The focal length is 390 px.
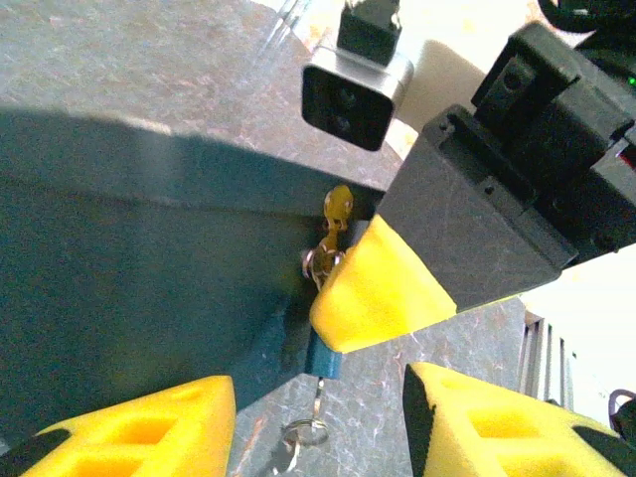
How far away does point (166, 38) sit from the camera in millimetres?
426

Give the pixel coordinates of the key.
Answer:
(325,358)

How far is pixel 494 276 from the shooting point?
0.363 feet

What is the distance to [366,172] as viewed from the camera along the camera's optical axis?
555 millimetres

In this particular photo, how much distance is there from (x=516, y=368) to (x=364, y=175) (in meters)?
0.321

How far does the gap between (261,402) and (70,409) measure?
0.610ft

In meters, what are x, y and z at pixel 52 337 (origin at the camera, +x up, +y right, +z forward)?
(-0.017, -0.044, 0.066)

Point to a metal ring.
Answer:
[302,432]

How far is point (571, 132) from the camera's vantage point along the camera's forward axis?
0.104 metres

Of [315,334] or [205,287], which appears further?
[315,334]

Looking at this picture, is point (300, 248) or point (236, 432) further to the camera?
point (300, 248)

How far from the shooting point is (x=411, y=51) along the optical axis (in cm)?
15.4

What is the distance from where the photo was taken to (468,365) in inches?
16.79

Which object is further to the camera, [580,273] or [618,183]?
[580,273]

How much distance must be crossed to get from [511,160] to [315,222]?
0.214 feet

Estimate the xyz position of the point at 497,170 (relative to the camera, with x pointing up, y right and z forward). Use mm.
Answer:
(22, 59, 125)

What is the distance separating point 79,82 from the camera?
0.303 metres

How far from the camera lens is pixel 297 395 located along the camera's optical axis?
263mm

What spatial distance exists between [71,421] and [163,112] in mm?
325
